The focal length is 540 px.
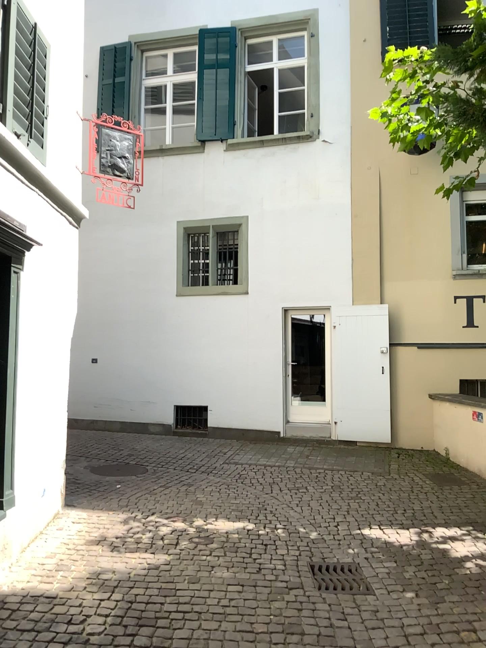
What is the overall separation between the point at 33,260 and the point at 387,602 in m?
3.50

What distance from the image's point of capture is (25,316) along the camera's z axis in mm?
4215

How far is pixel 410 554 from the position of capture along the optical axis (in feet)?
13.7

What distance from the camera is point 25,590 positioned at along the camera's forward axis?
11.0ft

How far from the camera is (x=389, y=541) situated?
14.6 ft

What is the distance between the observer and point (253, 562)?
399 cm

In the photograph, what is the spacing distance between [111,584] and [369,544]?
82.4 inches

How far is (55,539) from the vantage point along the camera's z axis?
422 cm

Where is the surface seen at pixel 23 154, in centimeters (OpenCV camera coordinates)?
(-165, -125, 402)

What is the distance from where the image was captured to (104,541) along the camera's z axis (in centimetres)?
423

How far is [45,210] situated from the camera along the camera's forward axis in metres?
4.44

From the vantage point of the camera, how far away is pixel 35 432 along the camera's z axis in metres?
4.34

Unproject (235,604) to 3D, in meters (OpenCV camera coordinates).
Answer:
(-0.05, 1.74, 3.32)

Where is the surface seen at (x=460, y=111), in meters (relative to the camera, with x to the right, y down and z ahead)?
(1.59, -1.55, 3.97)
